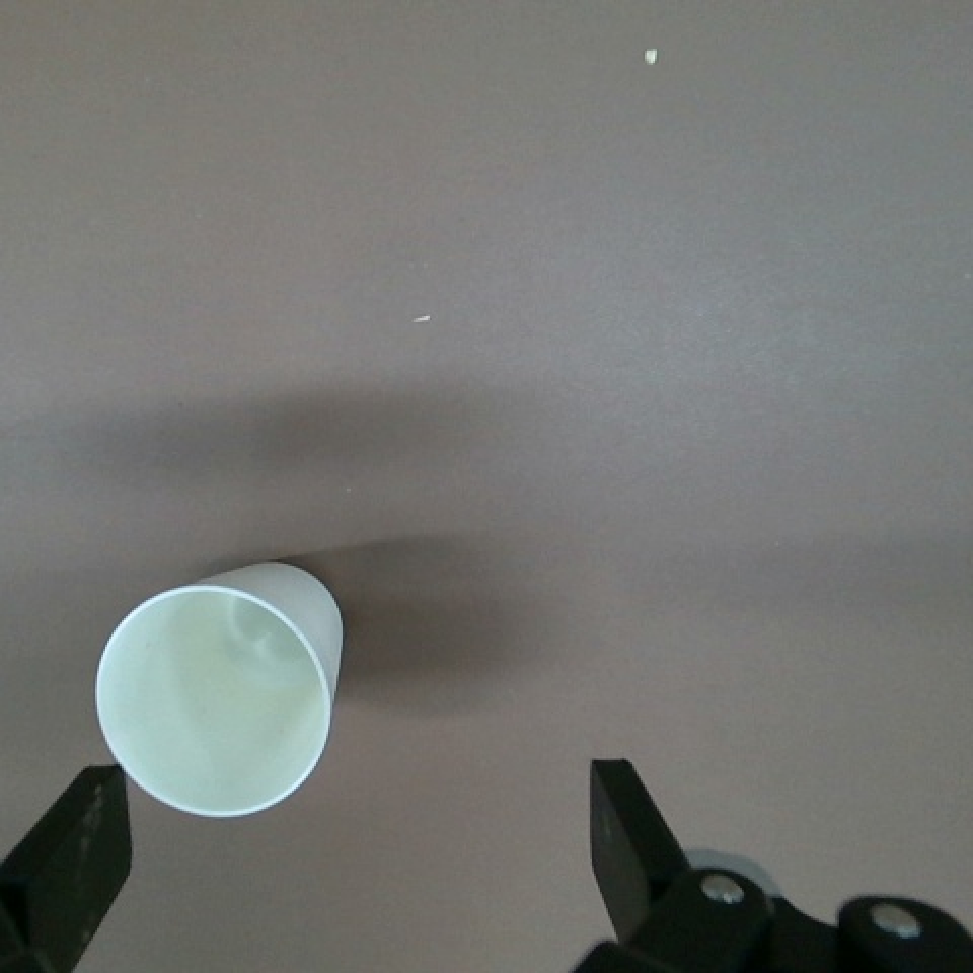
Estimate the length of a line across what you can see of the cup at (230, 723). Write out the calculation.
Real size: about 7.6 cm
Edges: (135, 608), (289, 794)
Apparent size = sqrt((289 - 135)^2 + (794 - 608)^2) = 241 px
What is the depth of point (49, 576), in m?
0.335
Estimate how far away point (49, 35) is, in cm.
30.6
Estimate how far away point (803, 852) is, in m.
0.319
